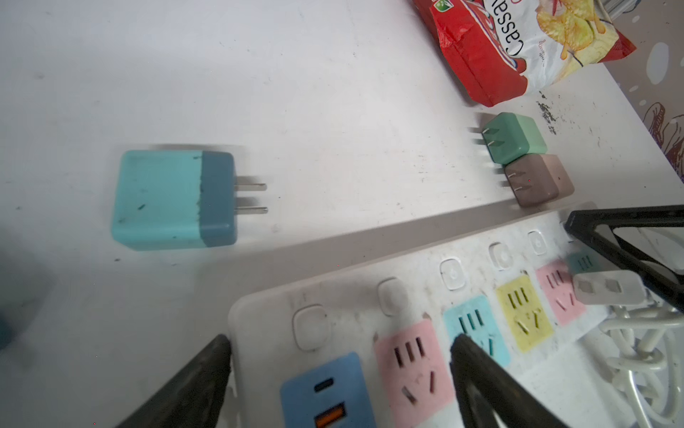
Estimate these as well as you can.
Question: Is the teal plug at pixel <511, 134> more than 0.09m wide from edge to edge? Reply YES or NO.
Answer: NO

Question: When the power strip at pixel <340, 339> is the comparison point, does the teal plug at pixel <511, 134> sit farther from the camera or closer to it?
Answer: Farther

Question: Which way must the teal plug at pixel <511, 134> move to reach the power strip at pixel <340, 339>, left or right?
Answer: Left

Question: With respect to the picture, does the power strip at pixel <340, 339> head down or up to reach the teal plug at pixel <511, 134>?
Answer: Up

